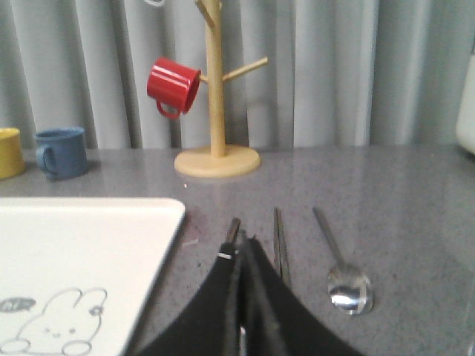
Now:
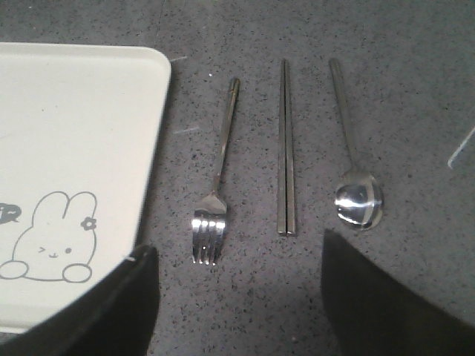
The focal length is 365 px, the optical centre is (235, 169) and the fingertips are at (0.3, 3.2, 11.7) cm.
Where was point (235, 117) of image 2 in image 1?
[236, 240]
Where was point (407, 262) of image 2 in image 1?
[406, 338]
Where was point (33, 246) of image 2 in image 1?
[40, 328]
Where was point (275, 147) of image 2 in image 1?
[271, 258]
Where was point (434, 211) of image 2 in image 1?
[423, 300]
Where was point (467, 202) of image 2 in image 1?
[452, 292]
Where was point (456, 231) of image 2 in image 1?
[448, 313]
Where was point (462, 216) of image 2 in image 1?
[450, 303]
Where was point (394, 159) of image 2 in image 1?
[378, 265]
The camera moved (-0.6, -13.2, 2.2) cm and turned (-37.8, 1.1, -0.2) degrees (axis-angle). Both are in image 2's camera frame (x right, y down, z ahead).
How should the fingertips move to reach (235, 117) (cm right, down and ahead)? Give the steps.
Match in image 1: (236, 240)
Lens distortion: small
Corrected for the turn = (236, 240) rotated by (37.8, -1.1, 0.2) degrees = (229, -15)
Disparity in y = -15 - 117 = -132 px
Pixels from centre = -15 - 169 = -184 px
Depth = (focal length * move down - pixels from centre * move ahead) / disparity = (365 * (-13.2) - (-184) * 2.2) / (-132) = (-4818 - (-404.8)) / (-132) = -4413.2 / (-132) = 33.4 cm
Right of the camera = (x - centre x) * depth / focal length = (235 - 235) * 33.4 / 365 = 0.0 cm
Down from the camera = (y - centre y) * depth / focal length = (117 - 169) * 33.4 / 365 = -4.8 cm
Offset = (right, down, depth) - fingertips = (0.0, -4.8, 33.4) - (0.3, 3.2, 11.7) = (-0.3, -8.0, 21.7) cm
Between the fingers? no
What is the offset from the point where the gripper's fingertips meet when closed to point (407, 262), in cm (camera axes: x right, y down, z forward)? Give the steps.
Match in image 1: (406, 338)
Lens distortion: small
Corrected for the turn = (406, 338) rotated by (37.8, -1.1, 0.2) degrees = (386, 85)
Disparity in y = 85 - 262 = -177 px
Pixels from centre = 85 - 169 = -84 px
Depth = (focal length * move down - pixels from centre * move ahead) / disparity = (365 * (-13.2) - (-84) * 2.2) / (-177) = (-4818 - (-184.8)) / (-177) = -4633.2 / (-177) = 26.2 cm
Right of the camera = (x - centre x) * depth / focal length = (407 - 235) * 26.2 / 365 = 12.3 cm
Down from the camera = (y - centre y) * depth / focal length = (262 - 169) * 26.2 / 365 = 6.7 cm
Offset = (right, down, depth) - fingertips = (12.3, 6.7, 26.2) - (0.3, 3.2, 11.7) = (12.0, 3.5, 14.5) cm
Between the fingers? no
